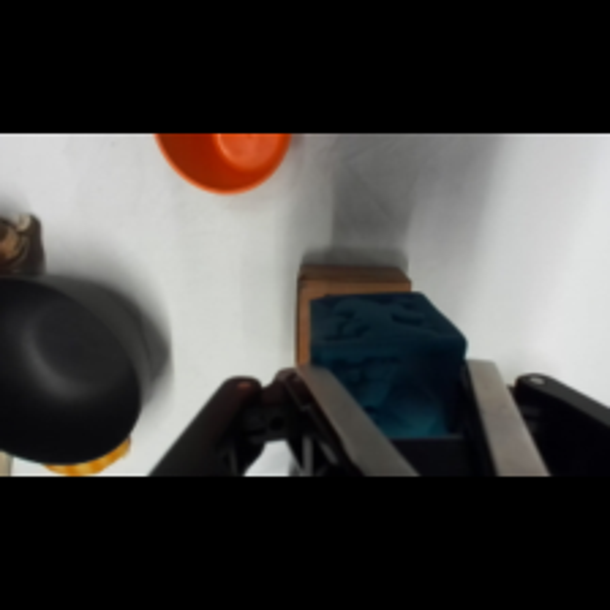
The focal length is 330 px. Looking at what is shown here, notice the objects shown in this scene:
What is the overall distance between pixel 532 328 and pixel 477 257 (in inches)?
3.45

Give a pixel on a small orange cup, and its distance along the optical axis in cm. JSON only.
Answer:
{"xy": [224, 156], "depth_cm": 25.5}

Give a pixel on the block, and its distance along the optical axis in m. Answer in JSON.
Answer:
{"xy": [352, 281], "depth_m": 0.250}

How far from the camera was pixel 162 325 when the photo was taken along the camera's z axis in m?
0.311

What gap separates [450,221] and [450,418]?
19.9 cm

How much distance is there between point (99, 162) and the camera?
265 mm

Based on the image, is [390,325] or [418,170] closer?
[390,325]

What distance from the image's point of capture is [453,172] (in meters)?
0.259

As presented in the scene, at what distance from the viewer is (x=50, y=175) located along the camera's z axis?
0.270 m

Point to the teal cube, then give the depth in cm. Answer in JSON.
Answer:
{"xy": [388, 366], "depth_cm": 11.7}

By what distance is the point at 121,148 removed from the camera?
261 mm

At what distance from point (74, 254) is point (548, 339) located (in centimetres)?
43.4

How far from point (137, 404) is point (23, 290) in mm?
138

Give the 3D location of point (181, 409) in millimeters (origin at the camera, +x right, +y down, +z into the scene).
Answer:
(-130, 105, 343)

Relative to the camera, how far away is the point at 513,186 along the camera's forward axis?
0.261 m

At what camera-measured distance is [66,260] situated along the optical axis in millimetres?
293

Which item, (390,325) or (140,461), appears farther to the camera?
(140,461)

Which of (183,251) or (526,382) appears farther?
(183,251)

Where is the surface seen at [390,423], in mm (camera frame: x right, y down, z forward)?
(31, 43, 122)

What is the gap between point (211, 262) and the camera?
290 mm
